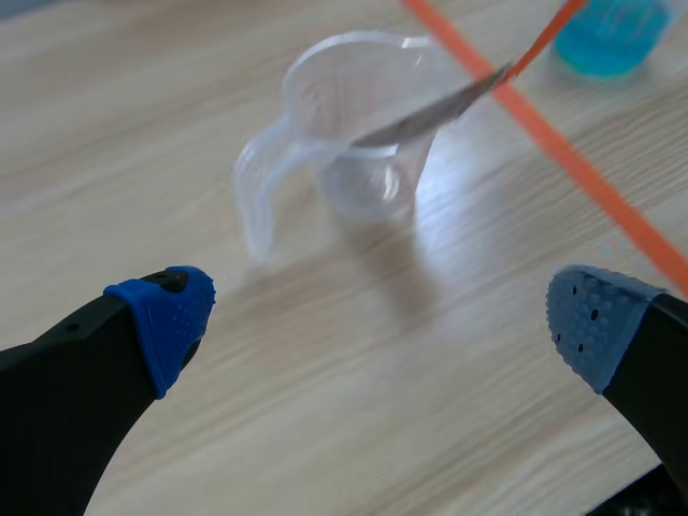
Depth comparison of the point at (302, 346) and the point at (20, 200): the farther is the point at (20, 200).
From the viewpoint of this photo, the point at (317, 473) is 9.0 inches away.
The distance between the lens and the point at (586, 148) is 12.3 inches.
